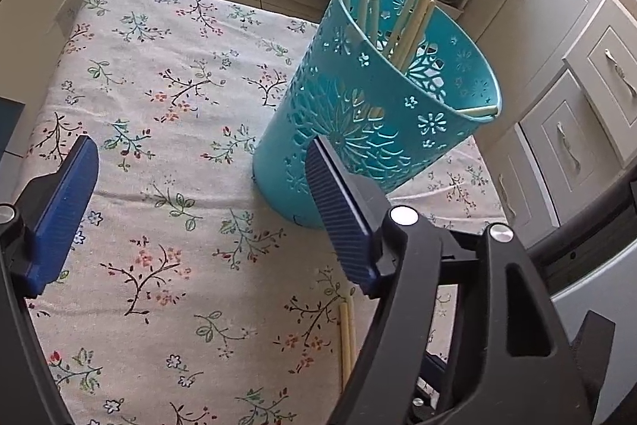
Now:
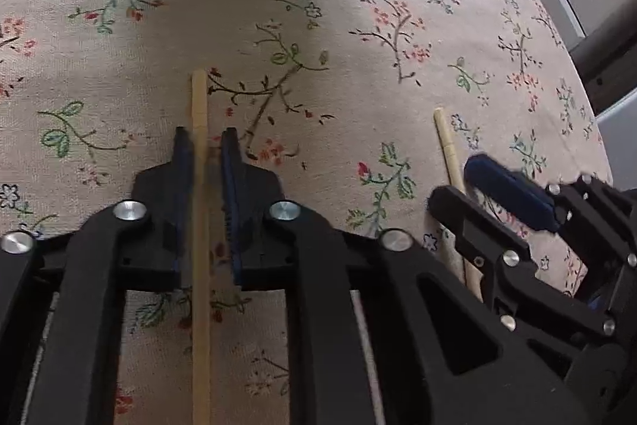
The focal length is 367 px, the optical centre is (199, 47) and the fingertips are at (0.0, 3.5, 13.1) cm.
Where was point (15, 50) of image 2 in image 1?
[177, 273]
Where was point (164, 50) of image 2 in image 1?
[267, 282]
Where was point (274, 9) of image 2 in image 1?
[329, 259]
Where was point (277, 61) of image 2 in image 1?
[327, 293]
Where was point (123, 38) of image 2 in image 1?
[246, 274]
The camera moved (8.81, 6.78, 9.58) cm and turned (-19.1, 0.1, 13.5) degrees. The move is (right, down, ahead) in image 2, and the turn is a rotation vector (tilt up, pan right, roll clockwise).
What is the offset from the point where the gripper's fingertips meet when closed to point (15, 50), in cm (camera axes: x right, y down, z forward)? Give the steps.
Match in image 1: (177, 273)
Lens distortion: too large to triangulate
Depth by eye ≈ 13.9 cm
Right of the camera ≈ -7.7 cm
Down from the camera ≈ 0.1 cm
From the fingertips = (right, down, depth) - fingertips = (-7.7, 0.1, 13.9) - (0.0, 3.5, 13.1) = (-7.7, -3.4, 0.8) cm
Between the fingers? no
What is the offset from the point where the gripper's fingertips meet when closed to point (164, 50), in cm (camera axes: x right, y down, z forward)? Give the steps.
Match in image 1: (267, 282)
Lens distortion: too large to triangulate
Depth by eye ≈ 15.2 cm
Right of the camera = (x - centre x) * depth / focal length = (164 - 199) * 15.2 / 367 = -1.4 cm
Down from the camera = (y - centre y) * depth / focal length = (50 - 47) * 15.2 / 367 = 0.1 cm
From the fingertips = (right, down, depth) - fingertips = (-1.4, 0.1, 15.2) - (0.0, 3.5, 13.1) = (-1.4, -3.4, 2.1) cm
Between the fingers? no
